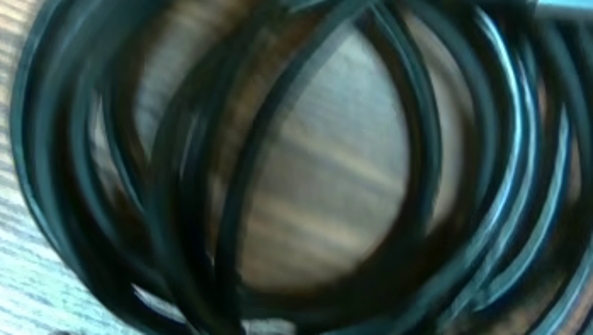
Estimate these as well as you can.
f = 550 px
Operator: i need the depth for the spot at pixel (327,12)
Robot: 11.1cm
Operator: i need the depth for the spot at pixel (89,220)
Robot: 11.7cm
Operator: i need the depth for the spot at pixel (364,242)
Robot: 12.7cm
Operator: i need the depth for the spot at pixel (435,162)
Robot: 12.3cm
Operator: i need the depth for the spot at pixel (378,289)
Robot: 12.8cm
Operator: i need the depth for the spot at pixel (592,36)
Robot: 11.1cm
